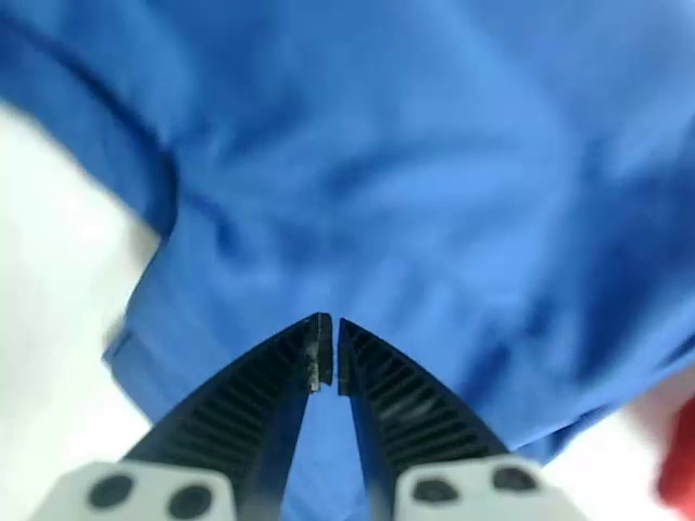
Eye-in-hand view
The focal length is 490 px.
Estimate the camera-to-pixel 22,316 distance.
About 14.8 cm
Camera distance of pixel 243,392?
About 9.9 cm
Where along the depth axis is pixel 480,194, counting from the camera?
About 14.8 cm
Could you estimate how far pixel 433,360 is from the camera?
About 16.0 cm
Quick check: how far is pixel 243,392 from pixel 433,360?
About 7.8 cm
